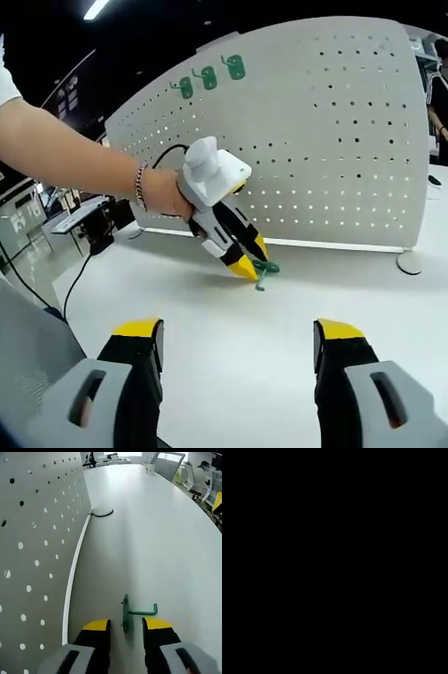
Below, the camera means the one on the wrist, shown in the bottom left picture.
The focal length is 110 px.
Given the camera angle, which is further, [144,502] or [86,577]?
[144,502]

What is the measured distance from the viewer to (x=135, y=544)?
0.18 meters

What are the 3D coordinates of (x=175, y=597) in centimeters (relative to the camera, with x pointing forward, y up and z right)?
(12.4, -4.6, 8.6)

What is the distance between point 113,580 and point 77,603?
6.0 cm

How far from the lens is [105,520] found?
9.22 inches

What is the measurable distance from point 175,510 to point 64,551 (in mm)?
288

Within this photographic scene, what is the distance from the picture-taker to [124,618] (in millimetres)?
116

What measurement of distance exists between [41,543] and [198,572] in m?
0.22

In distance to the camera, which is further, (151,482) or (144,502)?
(151,482)

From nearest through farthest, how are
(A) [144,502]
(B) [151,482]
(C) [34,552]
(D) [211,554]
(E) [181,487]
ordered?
(C) [34,552] → (D) [211,554] → (A) [144,502] → (B) [151,482] → (E) [181,487]

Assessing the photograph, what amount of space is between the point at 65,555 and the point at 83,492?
149 mm

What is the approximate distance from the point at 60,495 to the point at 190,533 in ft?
0.81

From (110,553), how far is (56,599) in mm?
108

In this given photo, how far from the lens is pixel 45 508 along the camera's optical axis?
9.4 cm

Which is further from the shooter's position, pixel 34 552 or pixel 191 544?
pixel 191 544

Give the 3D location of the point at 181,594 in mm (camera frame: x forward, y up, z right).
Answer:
(124, -43, 95)

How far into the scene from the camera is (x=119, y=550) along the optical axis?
0.18 metres

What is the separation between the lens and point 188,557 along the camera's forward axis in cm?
15.4

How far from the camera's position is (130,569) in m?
0.16

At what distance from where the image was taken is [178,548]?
16.7cm

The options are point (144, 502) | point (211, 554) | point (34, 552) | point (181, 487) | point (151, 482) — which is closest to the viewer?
point (34, 552)

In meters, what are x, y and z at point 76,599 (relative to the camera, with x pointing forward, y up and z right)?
(0.144, -0.049, -0.049)

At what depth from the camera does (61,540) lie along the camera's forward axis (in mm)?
134
